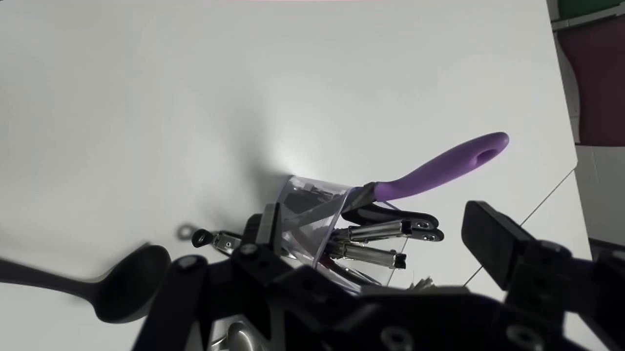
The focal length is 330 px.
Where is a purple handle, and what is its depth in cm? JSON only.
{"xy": [476, 151], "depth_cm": 26.7}
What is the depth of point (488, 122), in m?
0.69
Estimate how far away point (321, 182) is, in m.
0.46
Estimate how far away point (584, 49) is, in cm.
112.2
